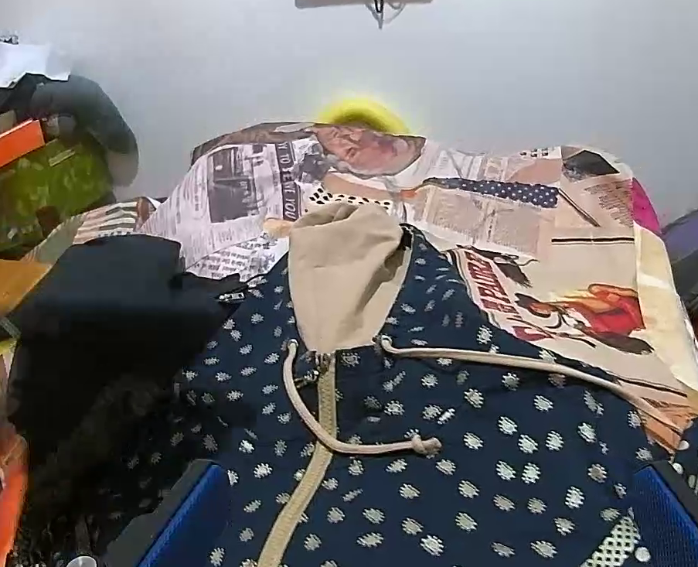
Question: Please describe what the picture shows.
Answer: The picture shows a dark blue hooded garment with a pale pattern, a beige zip and beige drawstrings, spread out in front of newspaper-print material, with blue and black gripper parts at the lower edge.

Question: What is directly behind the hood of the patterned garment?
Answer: Material printed like newspaper pages is directly behind the hood.

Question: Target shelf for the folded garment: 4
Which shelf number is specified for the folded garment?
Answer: The folded garment is to be placed on shelf 4.

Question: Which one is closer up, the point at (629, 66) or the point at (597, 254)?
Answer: point at (597, 254)

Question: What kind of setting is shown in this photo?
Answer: The setting is a cluttered indoor space with a plain, pale wall at the back.

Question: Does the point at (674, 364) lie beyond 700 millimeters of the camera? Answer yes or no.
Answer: No.

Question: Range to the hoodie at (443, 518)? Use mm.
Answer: 223

